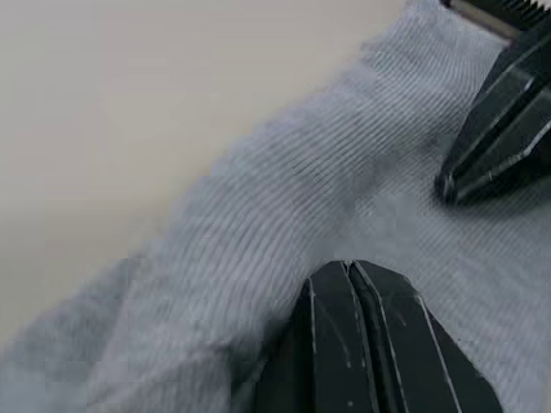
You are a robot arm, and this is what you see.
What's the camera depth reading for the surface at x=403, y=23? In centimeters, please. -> 14.7cm.
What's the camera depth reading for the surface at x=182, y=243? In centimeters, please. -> 8.3cm.
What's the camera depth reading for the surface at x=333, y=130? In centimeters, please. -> 11.1cm.
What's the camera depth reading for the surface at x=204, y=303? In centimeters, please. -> 7.4cm.
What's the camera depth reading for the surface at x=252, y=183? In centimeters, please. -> 9.4cm.
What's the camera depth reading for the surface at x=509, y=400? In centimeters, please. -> 8.3cm.
